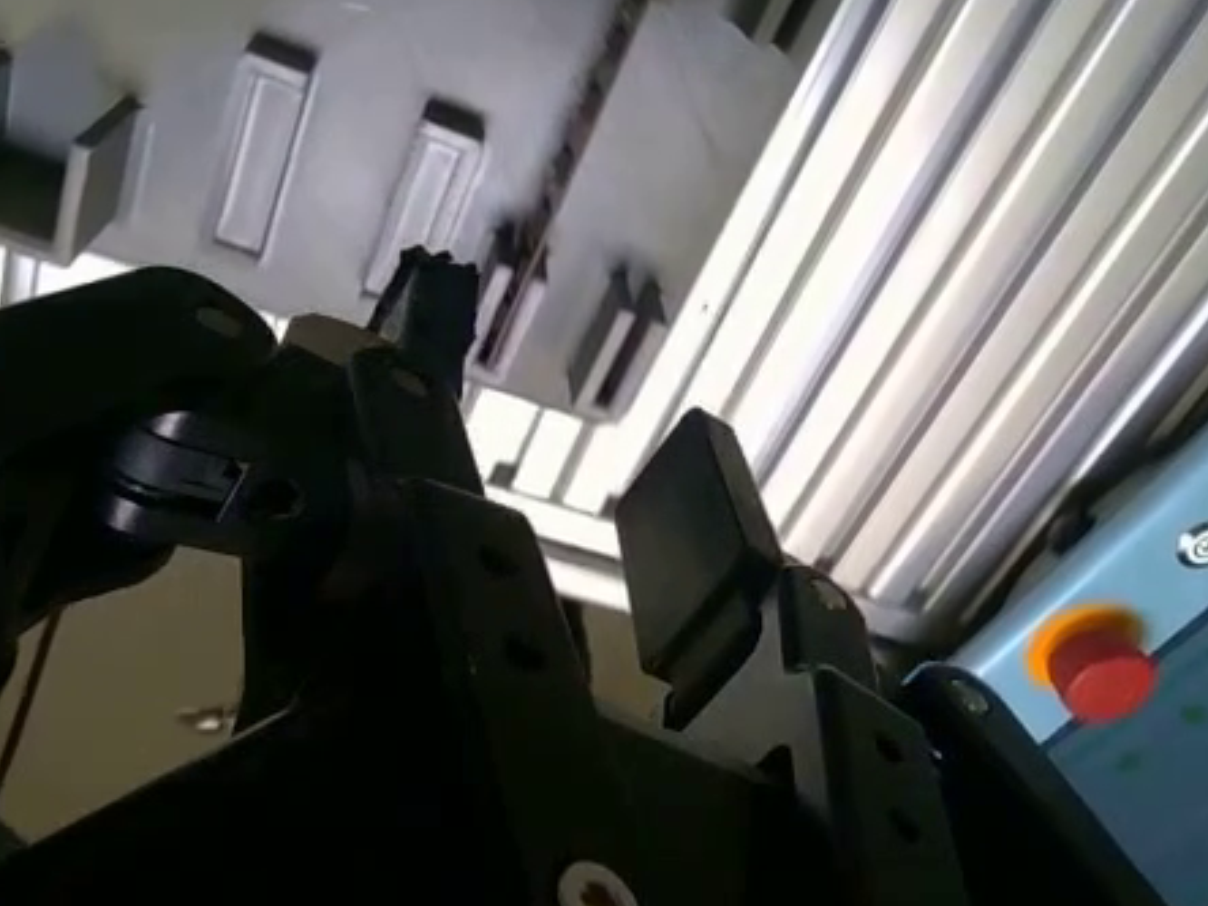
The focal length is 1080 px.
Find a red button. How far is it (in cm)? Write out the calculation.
Location: (1105, 678)
Opposite edges: (1059, 695), (1145, 653)
Span in pixels = √((1145 - 1059)² + (695 - 653)²) = 96 px
Physical span ≈ 2.8 cm
Depth = focal length · physical span / span in pixels = 1080 · 2.8 / 96 = 31.5 cm
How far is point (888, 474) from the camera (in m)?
0.359
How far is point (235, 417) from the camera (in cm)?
9.7
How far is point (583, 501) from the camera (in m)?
0.361
